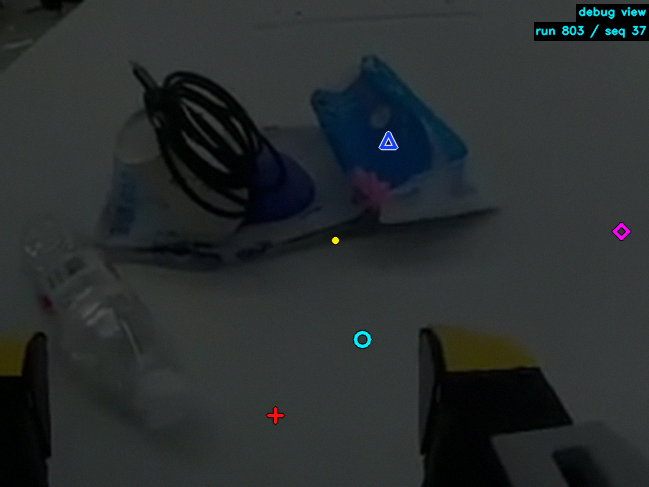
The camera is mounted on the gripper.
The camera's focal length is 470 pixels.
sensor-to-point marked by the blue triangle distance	31 centimeters.
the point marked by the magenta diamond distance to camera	27 centimeters.
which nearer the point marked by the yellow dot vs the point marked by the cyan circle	The point marked by the cyan circle.
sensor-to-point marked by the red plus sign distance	24 centimeters.
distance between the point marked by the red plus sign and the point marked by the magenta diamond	24 centimeters.
